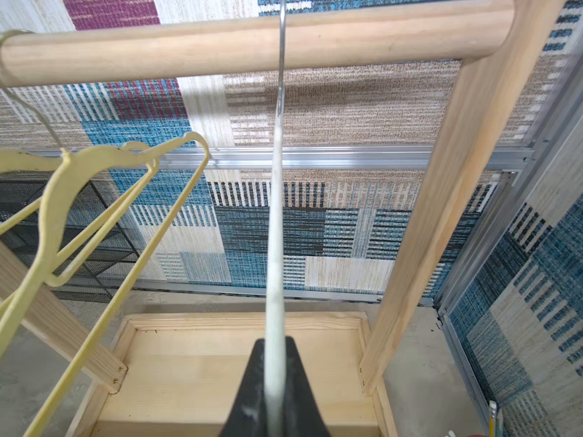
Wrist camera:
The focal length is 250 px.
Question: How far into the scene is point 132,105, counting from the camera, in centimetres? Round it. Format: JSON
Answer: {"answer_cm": 41}

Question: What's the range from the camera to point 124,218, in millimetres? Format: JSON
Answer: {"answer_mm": 585}

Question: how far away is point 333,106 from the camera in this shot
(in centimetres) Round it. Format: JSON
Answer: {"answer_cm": 40}

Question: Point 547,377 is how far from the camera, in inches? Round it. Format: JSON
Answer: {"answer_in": 16}

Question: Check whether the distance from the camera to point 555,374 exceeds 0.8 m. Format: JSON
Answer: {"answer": false}

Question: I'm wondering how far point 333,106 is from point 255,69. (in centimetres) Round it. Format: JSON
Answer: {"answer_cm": 27}

